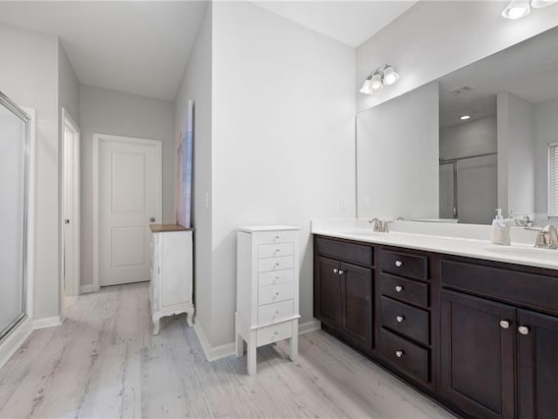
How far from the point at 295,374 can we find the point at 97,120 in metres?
3.89

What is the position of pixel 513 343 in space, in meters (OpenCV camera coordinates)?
(0.99, 0.57, 1.10)

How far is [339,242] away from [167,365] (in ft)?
5.00

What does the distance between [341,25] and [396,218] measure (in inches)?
70.2

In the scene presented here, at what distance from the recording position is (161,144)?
4001 millimetres

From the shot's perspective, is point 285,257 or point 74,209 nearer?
point 285,257

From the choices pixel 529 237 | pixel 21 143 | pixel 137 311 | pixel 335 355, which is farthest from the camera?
pixel 137 311

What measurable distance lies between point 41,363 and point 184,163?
1.94 metres

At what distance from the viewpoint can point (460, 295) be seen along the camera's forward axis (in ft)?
4.25

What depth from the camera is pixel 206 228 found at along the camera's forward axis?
207cm

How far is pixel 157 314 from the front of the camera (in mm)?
2306

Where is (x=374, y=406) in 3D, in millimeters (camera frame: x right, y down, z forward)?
(530, 1087, 1445)

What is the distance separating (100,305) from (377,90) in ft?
12.2

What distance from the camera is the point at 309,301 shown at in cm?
238

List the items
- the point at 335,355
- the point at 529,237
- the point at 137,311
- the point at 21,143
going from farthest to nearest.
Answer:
the point at 137,311, the point at 21,143, the point at 335,355, the point at 529,237

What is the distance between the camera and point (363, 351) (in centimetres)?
192

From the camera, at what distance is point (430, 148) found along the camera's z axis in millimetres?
2052

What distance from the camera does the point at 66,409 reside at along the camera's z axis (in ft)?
4.72

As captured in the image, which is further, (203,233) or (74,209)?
(74,209)

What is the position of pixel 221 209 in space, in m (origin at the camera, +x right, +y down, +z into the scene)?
(-0.42, 0.00, 1.96)

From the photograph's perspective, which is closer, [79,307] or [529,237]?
[529,237]

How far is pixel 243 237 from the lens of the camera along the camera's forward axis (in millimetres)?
1856

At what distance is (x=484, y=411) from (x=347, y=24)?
2.81 m
